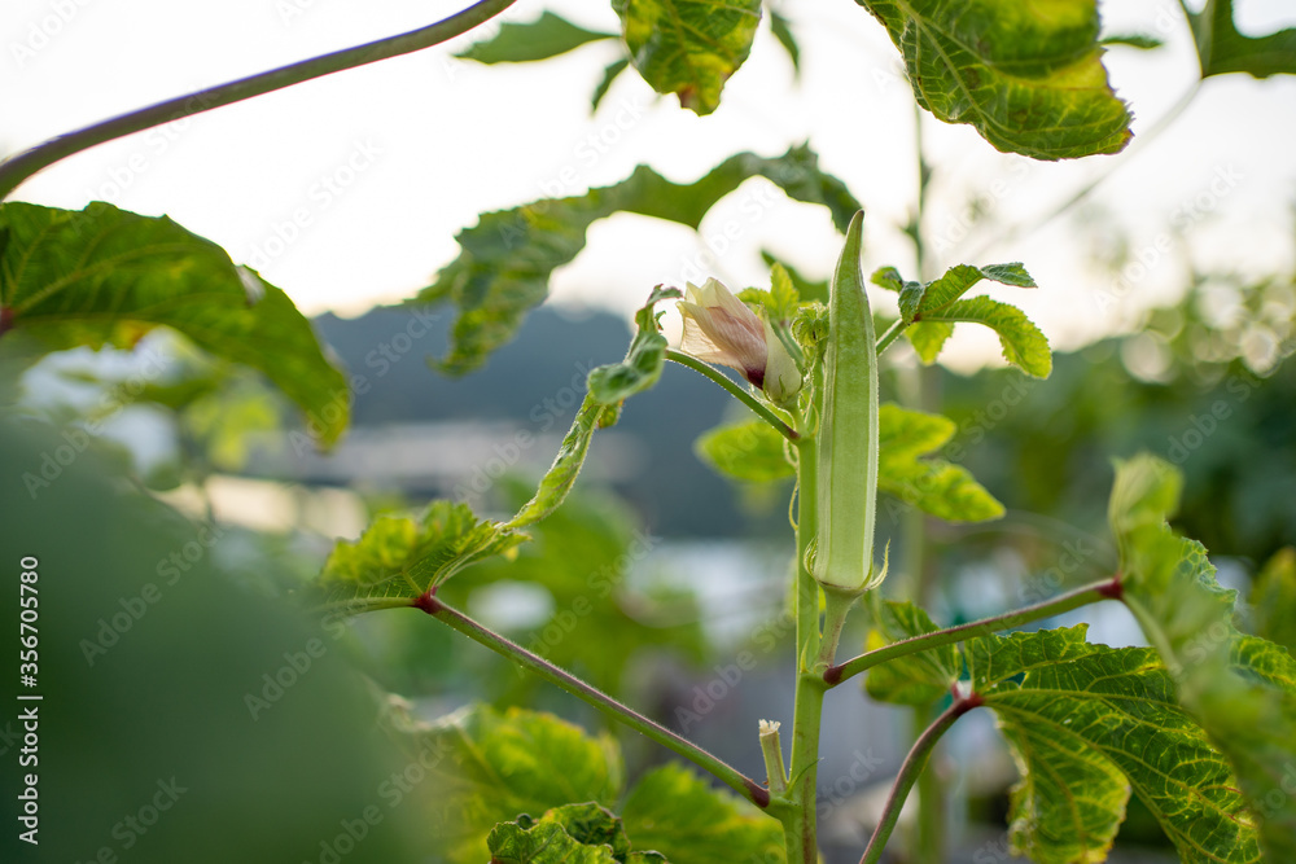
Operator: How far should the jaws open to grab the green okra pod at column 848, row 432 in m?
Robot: 0.019 metres
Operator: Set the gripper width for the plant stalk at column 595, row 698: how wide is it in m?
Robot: 0.005 metres
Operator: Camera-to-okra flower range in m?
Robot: 0.361 metres
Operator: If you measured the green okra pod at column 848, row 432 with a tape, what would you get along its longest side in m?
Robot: 0.122 metres
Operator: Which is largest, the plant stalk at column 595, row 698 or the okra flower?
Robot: the plant stalk
